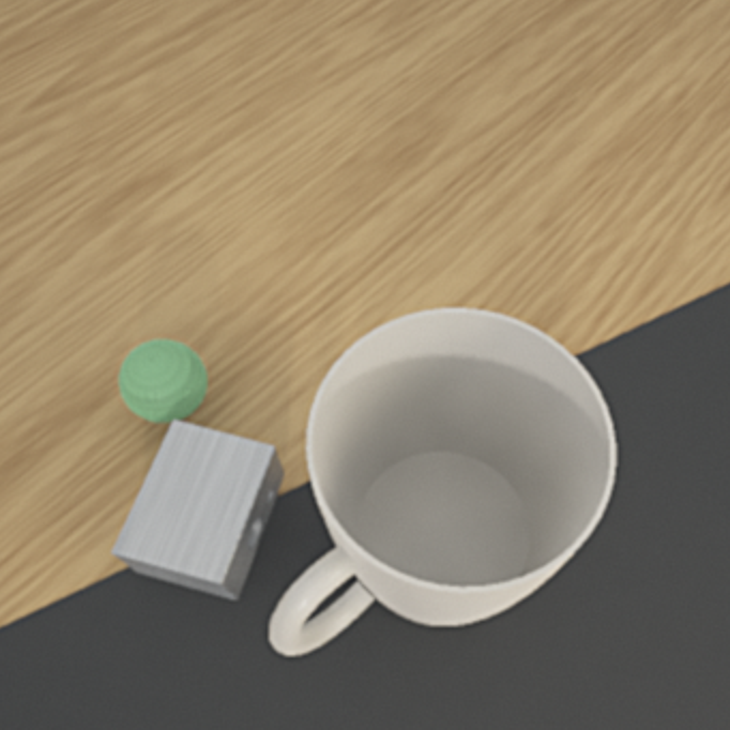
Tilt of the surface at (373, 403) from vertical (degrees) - 4 degrees
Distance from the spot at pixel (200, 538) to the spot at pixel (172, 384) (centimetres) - 7.4 centimeters
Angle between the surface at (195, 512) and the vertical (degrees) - 90 degrees
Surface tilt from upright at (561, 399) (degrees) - 2 degrees
